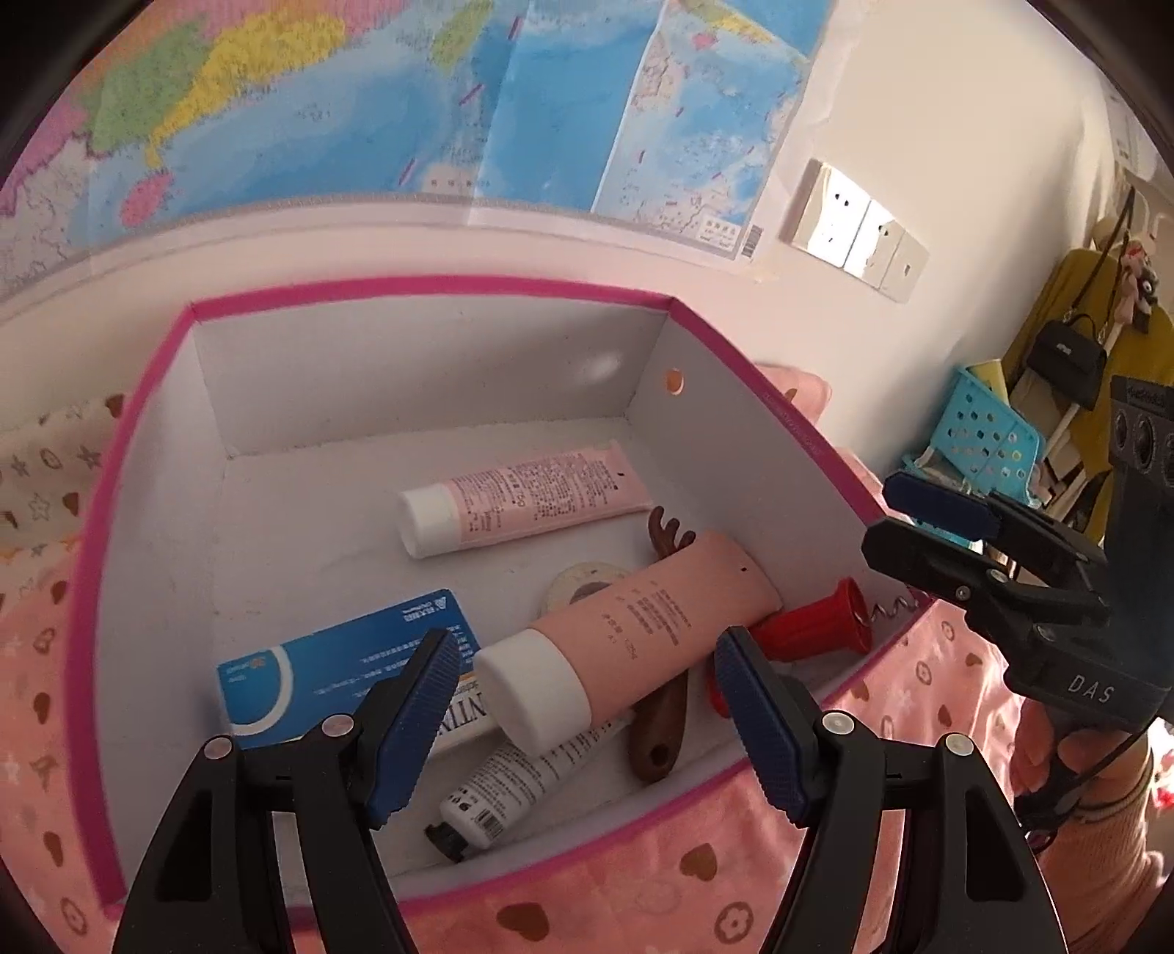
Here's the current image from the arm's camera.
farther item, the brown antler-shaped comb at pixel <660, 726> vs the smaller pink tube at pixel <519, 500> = smaller pink tube
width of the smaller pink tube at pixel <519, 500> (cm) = 3.8
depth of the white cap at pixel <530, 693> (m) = 0.137
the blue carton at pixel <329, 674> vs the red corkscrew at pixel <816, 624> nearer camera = blue carton
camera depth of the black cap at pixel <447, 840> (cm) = 12.1
